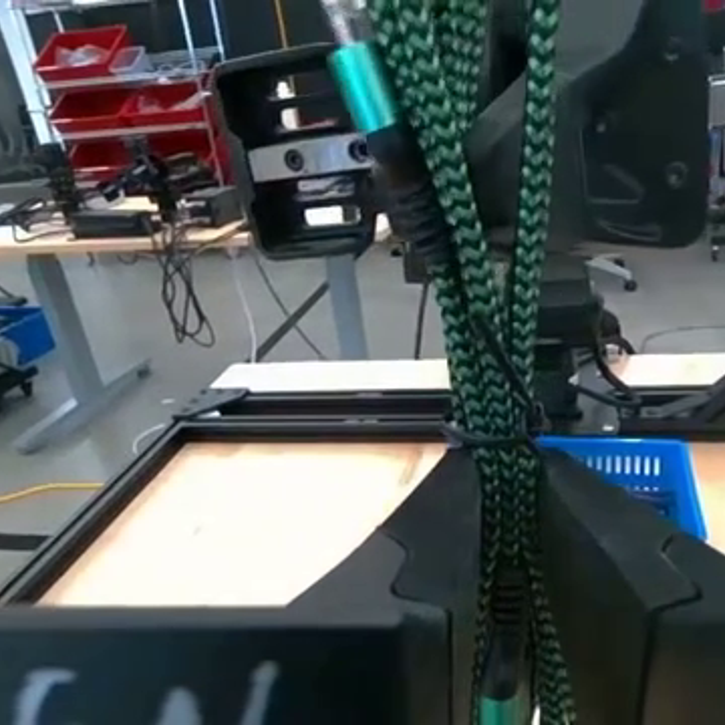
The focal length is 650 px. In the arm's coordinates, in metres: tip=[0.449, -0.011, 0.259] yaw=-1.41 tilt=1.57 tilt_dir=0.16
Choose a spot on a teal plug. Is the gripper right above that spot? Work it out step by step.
Teal plug: at (361, 81)
Where the gripper would land: (512, 482)
Offset right in the image ~ -0.017 m
Offset up in the image ~ -0.004 m
Image right, in the arm's axes = (cos(yaw), sin(yaw)) = (cos(-1.41), sin(-1.41)) = (0.160, -0.987)
Image up, in the arm's axes = (-sin(yaw), cos(yaw)) = (0.987, 0.160)
Move = offset right * image right + offset up * image up = -0.017 * (0.160, -0.987) + (-0.004) * (0.987, 0.160) = (-0.007, 0.016) m
Target = tip + move = (0.449, -0.011) + (-0.007, 0.016) = (0.442, 0.005) m
Distance to move = sqrt((-0.007)**2 + 0.016**2) = 0.017 m
Lined up (within 0.02 m)? 0.017 < 0.02, so yes
